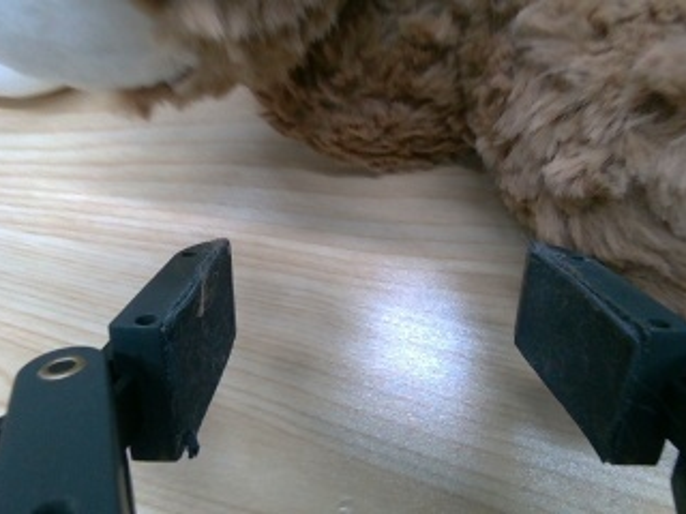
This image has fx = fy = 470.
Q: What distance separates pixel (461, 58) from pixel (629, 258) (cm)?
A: about 6.2 cm
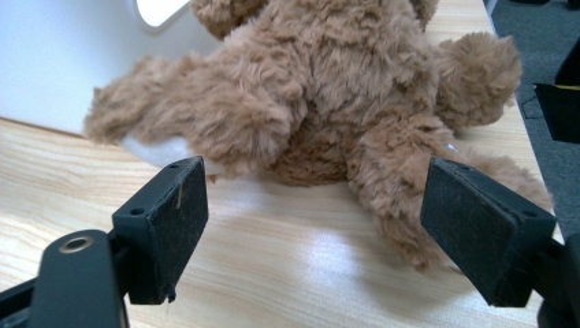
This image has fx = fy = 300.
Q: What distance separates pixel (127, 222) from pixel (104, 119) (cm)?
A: about 8.2 cm
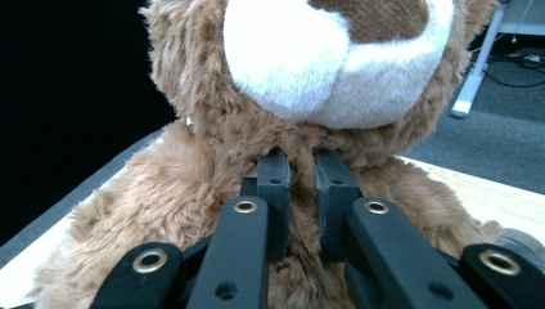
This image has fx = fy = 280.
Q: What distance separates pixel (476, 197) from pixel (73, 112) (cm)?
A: about 120.8 cm
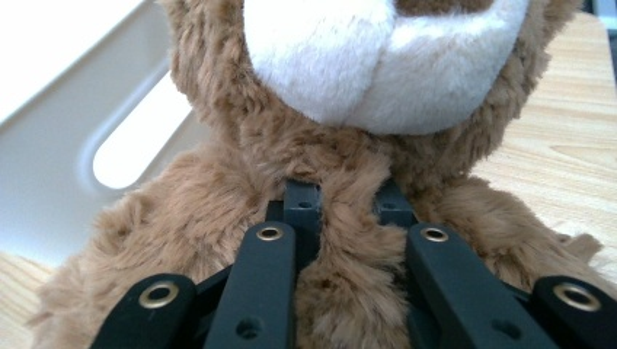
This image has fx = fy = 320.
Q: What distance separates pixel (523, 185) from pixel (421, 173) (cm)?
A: about 16.6 cm
